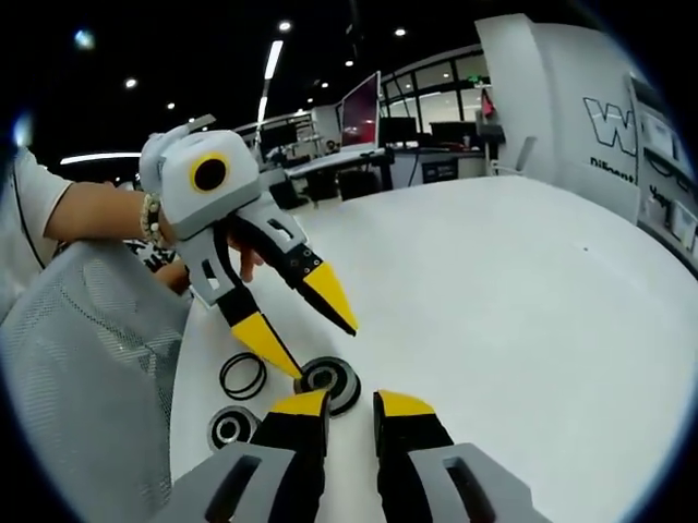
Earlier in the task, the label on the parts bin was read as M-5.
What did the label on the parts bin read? M-5
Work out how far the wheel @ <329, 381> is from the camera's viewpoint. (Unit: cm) 13.5 cm.
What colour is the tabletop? The tabletop is white.
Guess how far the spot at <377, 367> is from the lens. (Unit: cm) 16.2 cm.
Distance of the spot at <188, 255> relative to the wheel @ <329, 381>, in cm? 13.0 cm.
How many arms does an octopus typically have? Eight arms
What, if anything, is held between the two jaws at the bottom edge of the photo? Nothing is visible between those two jaws.
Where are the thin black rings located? The thin black rings are lying on the white table.
